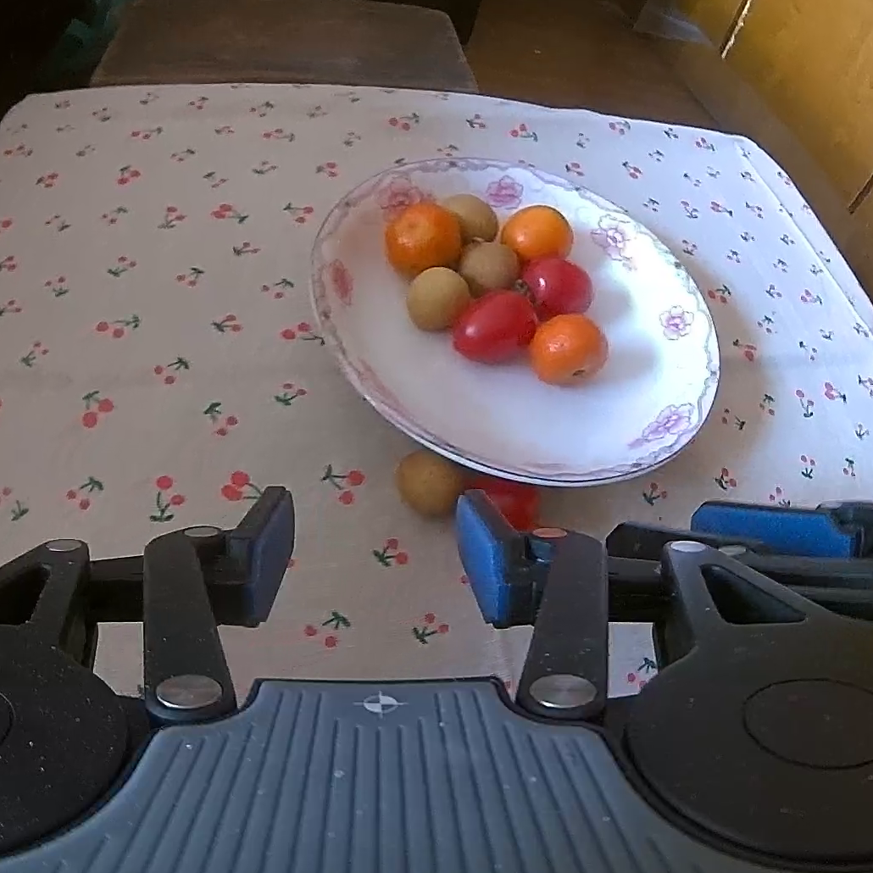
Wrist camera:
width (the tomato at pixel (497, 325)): 0.036 meters
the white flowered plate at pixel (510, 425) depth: 0.252 meters
